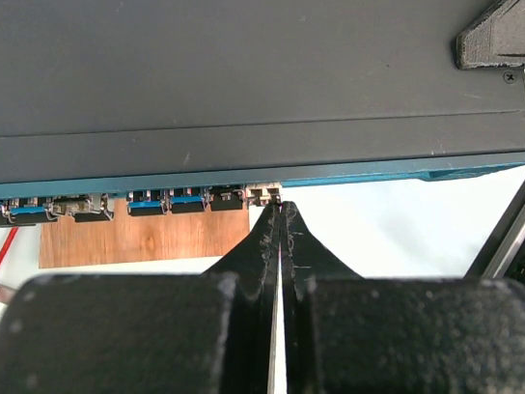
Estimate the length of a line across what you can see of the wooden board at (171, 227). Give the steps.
Real size ≈ 22.0 cm
Edge pixels: (41, 237), (248, 222)
Apparent size = √((248 - 41)² + (237 - 222)²) = 208 px
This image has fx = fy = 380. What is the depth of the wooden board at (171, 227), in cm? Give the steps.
Depth = focal length · real size / apparent size = 380 · 22.0 / 208 = 40.2 cm
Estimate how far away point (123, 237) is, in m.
0.405
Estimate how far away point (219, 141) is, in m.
0.132
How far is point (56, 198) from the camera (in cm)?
13.3
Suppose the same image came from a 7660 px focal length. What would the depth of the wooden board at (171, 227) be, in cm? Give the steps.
Depth = focal length · real size / apparent size = 7660 · 22.0 / 208 = 810.2 cm
